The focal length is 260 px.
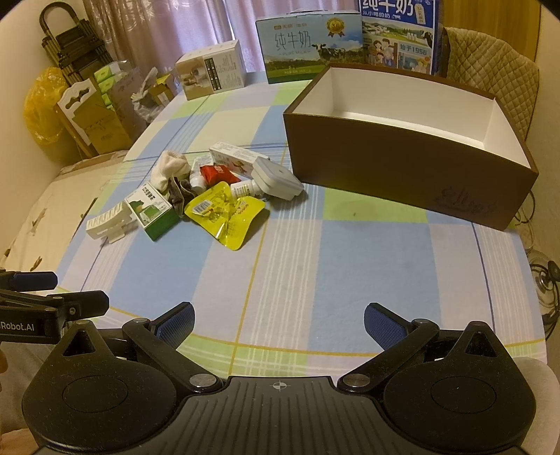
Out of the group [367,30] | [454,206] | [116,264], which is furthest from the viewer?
[367,30]

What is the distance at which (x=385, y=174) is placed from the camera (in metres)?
0.311

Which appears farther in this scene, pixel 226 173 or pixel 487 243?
pixel 226 173

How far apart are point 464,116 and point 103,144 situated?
1.526m

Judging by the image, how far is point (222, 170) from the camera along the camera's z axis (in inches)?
15.84

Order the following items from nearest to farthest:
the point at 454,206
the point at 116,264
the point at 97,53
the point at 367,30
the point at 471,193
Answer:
the point at 471,193
the point at 454,206
the point at 116,264
the point at 367,30
the point at 97,53

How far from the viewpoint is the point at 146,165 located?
0.507 metres

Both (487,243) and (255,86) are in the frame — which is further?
(255,86)

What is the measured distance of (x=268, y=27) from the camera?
0.497 metres

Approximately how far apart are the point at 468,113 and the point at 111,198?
29.03 inches

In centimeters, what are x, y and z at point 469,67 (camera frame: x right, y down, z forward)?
(57.3, -52.7, 49.7)

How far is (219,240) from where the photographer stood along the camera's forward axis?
1.120 ft

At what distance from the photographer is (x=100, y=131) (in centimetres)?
104.1

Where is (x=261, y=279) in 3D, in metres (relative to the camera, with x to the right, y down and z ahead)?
(-0.021, 0.044, 0.305)

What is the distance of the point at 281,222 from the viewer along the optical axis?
0.351 metres

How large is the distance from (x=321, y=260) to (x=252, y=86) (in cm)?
59.0

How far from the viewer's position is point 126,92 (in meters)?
1.027

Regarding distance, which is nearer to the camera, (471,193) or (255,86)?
(471,193)

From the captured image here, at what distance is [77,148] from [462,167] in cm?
173.5

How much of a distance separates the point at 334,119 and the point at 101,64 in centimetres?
204.9

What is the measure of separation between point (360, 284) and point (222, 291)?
0.525 ft

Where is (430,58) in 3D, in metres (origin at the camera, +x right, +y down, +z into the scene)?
(0.387, -0.468, 0.463)

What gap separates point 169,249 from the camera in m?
0.354
